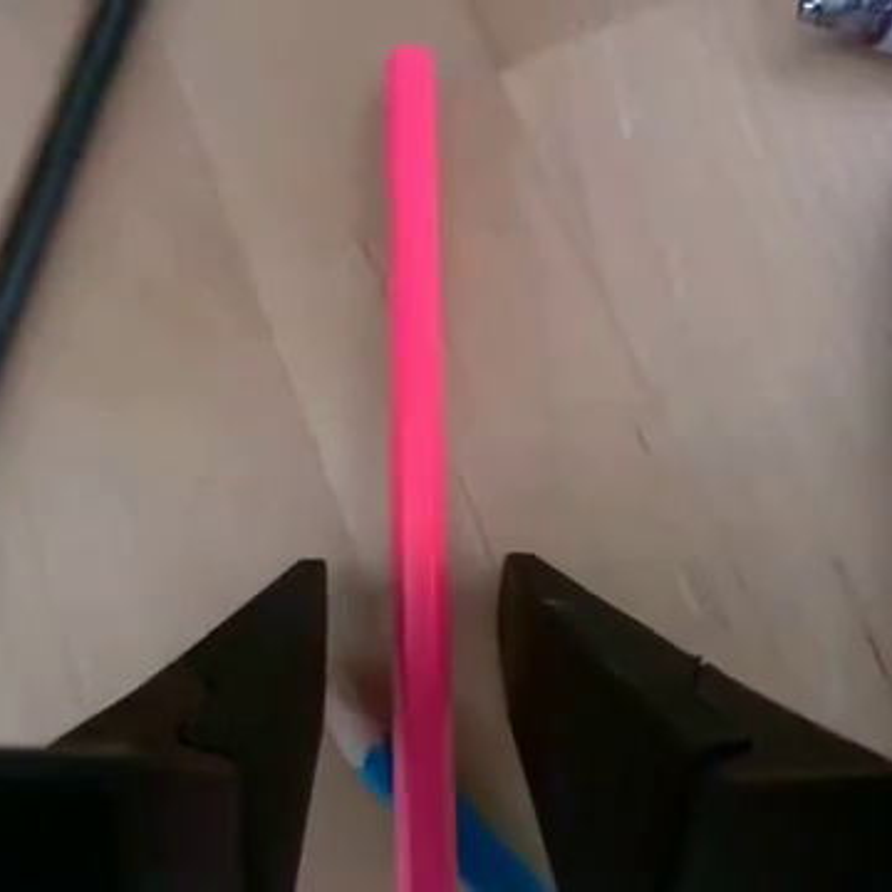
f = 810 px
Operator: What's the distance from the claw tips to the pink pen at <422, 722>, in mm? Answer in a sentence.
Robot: The straight-line distance between the gripper tips and the pink pen at <422, 722> is 18 mm.
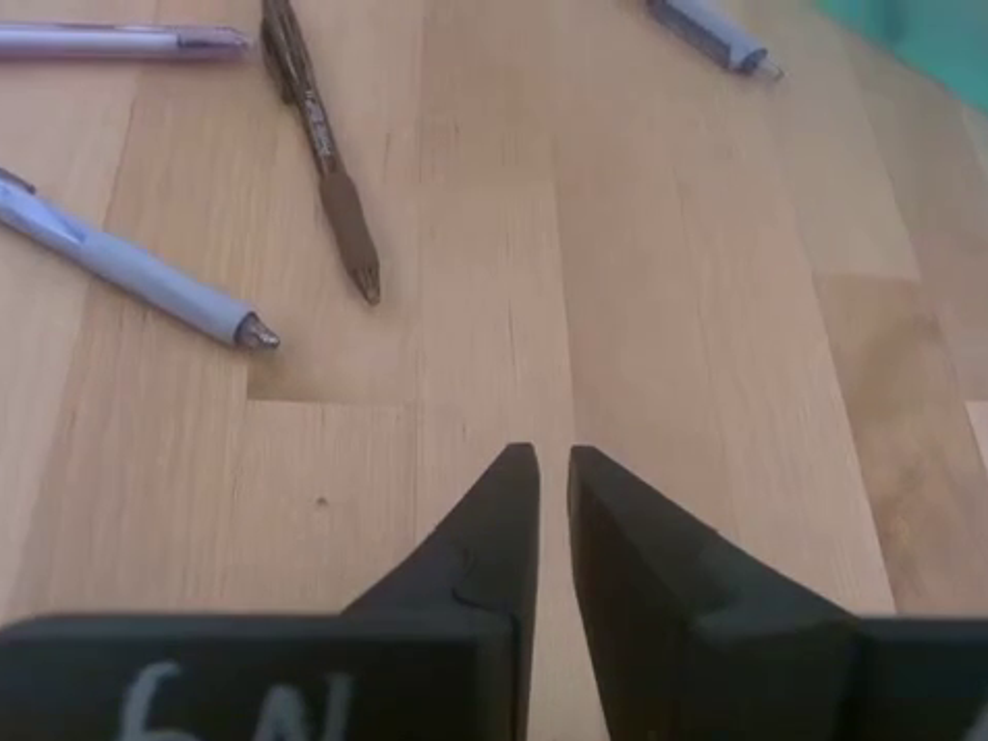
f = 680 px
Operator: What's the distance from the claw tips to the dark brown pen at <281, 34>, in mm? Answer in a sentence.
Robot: The straight-line distance between the gripper tips and the dark brown pen at <281, 34> is 209 mm.
